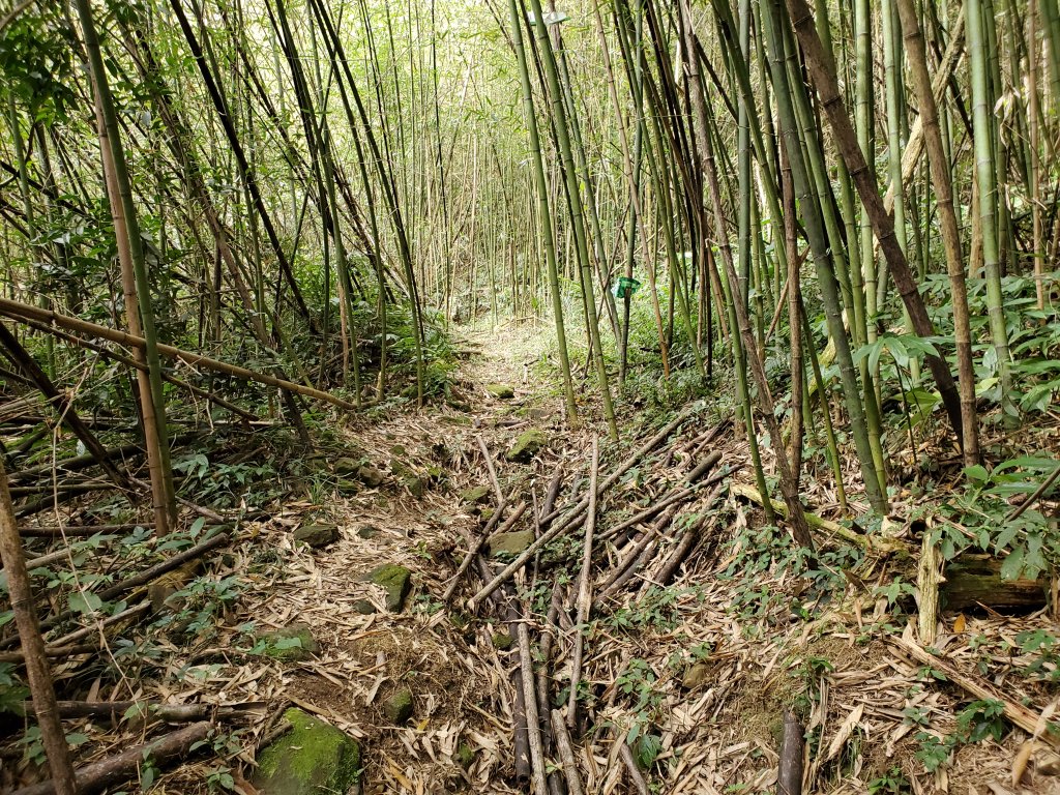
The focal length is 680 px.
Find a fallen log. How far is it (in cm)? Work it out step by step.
Location: (583, 585)
Endpoints: (570, 725), (599, 439)
Size in pixels = sqrt((599 - 570)^2 + (725 - 439)^2) = 287 px
Physical size ≈ 125.0 cm
Distance = focal length * physical size / size in pixels = 680 * 125.0 / 287 = 296.2 cm
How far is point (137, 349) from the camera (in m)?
2.617
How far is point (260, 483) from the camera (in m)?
3.267
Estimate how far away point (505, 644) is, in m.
2.897
